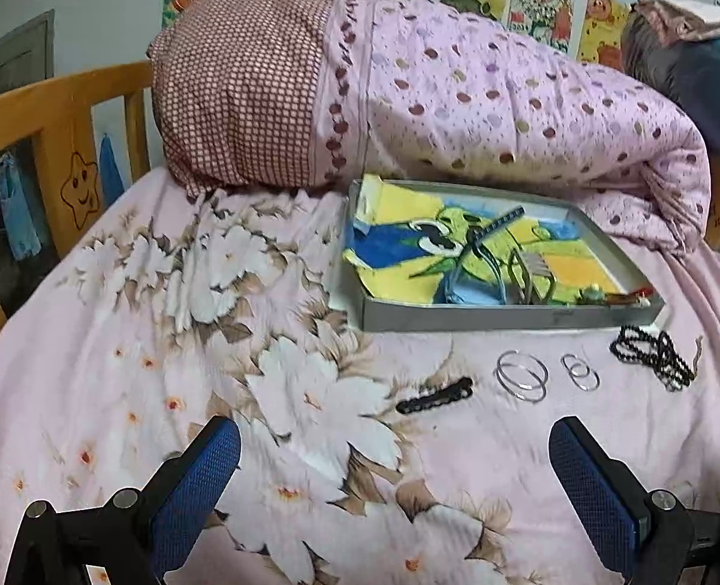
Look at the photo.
the depth at the surface at <201, 396>? Give it in inches. Just the number. 9.0
the depth at the dark comb located at <494, 225>? Give it in inches. Just the number. 11.2
the depth at the sheet located at <108, 390>? Give it in inches. Just the number. 8.3
